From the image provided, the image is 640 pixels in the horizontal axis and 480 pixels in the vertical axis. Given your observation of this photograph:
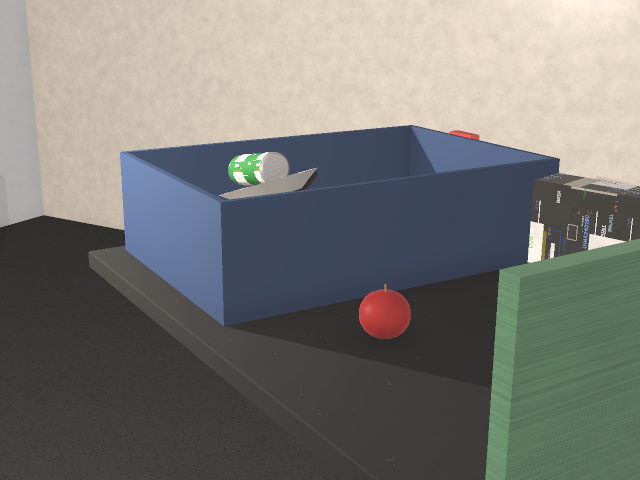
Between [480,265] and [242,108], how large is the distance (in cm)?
318.4

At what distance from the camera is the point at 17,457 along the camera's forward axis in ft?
8.602

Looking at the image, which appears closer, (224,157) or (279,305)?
(279,305)

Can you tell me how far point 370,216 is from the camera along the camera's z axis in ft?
4.068

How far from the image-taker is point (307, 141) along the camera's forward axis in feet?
5.284

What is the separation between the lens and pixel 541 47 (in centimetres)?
358.3

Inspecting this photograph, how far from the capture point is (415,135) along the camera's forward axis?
171.5 cm

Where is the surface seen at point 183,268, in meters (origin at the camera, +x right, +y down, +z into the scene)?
(-0.198, 0.041, 1.261)

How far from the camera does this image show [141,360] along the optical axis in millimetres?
3301

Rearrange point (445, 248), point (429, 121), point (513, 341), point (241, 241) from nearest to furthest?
point (513, 341), point (241, 241), point (445, 248), point (429, 121)

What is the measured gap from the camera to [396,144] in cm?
171.7

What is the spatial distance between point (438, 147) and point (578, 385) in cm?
104.5

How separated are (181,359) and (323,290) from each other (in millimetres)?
2183

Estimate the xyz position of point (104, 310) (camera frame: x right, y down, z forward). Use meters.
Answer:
(-0.942, 0.308, 3.802)

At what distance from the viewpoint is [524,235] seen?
140.9cm

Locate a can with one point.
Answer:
(258,168)

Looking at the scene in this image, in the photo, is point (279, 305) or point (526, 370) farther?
point (279, 305)

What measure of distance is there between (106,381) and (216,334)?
212.6cm
